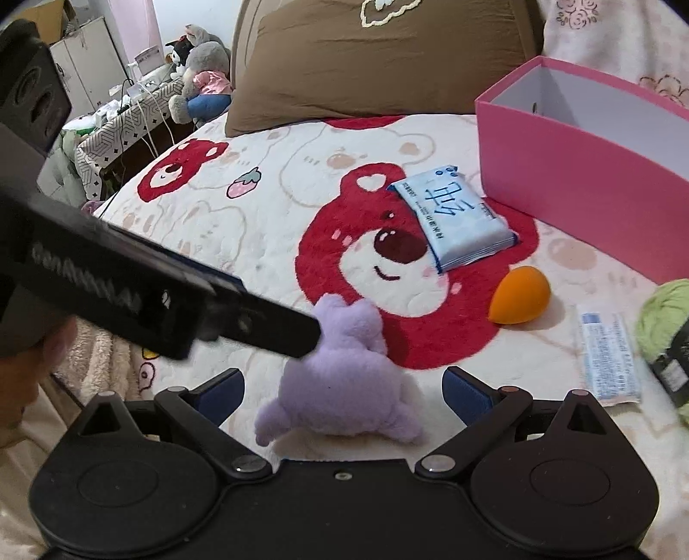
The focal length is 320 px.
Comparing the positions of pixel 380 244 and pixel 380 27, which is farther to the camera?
pixel 380 27

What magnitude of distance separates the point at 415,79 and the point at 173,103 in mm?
948

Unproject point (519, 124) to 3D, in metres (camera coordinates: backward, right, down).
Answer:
(-0.203, 0.143, -0.139)

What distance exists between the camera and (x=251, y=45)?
2.420 ft

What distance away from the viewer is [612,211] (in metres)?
0.19

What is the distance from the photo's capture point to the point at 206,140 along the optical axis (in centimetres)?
65.0

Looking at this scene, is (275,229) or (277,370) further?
(275,229)

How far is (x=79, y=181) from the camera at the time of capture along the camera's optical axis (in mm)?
900

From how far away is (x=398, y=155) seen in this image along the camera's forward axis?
15.28 inches

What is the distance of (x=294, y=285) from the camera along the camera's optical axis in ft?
0.99

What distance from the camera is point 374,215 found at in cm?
32.9

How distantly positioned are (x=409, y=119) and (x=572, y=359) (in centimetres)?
40.5

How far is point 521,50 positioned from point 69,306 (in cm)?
51.9

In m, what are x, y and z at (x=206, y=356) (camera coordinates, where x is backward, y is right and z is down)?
(-0.273, -0.125, 0.054)

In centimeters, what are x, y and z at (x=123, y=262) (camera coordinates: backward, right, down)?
(-7.3, -6.0, -1.0)

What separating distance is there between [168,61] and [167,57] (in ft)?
0.11

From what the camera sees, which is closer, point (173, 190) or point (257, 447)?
point (257, 447)

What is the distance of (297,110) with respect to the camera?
52.3 centimetres

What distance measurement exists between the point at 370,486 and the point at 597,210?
0.28 meters

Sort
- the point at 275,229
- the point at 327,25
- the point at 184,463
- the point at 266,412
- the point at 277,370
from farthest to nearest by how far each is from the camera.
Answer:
1. the point at 327,25
2. the point at 275,229
3. the point at 277,370
4. the point at 266,412
5. the point at 184,463

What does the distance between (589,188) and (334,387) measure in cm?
24.9

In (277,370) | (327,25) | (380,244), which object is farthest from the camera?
(327,25)

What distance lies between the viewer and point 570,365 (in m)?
0.18
